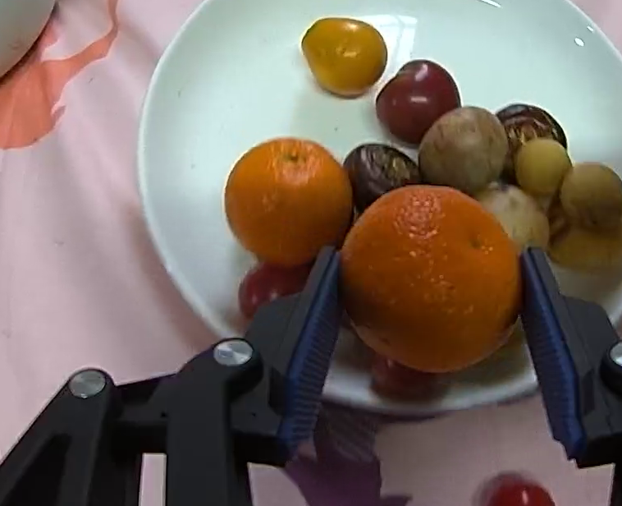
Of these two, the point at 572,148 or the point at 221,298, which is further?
the point at 572,148

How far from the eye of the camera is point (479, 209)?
0.11 metres

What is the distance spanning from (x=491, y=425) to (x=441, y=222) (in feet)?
0.47

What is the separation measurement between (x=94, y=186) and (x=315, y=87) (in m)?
0.12

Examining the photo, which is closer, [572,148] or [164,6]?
[572,148]

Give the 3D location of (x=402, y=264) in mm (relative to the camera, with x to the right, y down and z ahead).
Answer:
(19, 3, 104)

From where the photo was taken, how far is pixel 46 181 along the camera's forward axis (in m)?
0.24

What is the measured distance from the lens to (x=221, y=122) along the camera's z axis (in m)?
0.24

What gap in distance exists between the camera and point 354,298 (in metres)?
0.11

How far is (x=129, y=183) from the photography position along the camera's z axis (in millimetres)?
240

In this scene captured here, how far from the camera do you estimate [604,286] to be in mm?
201

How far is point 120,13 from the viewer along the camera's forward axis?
0.27 meters

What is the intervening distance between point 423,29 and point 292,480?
0.24m

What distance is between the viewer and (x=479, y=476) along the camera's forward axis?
0.664 feet

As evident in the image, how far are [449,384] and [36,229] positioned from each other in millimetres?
207

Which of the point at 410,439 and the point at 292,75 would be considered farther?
the point at 292,75

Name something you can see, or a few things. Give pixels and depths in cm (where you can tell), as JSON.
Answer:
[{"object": "white plate", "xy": [231, 69], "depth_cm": 24.7}, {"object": "small yellow-orange fruit", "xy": [344, 57], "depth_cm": 22.4}, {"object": "pink printed cloth", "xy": [18, 389]}]

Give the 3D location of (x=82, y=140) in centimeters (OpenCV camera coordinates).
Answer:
(-12.3, -5.1, 24.4)
